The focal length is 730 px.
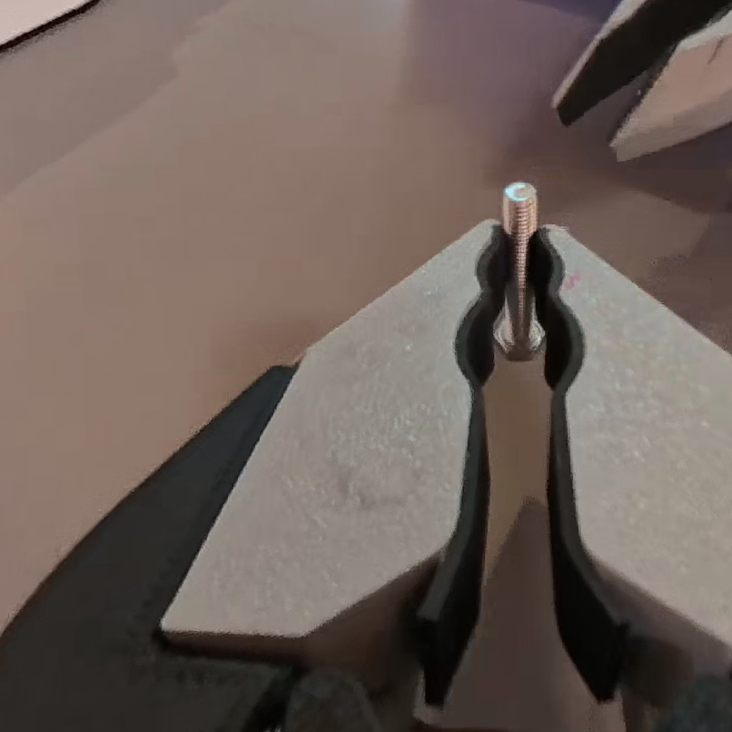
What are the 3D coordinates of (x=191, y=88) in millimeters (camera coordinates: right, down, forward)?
(-64, -110, 297)

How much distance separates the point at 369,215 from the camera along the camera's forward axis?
0.817 ft

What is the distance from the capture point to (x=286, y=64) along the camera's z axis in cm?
30.0

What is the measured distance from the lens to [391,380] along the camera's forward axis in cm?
9.5

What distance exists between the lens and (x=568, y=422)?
0.09 metres

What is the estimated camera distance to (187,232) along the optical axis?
255 mm

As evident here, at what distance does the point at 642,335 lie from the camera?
9.5cm

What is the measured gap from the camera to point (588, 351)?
9.4 cm

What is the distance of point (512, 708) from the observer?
0.16 meters

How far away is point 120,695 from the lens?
2.71 inches
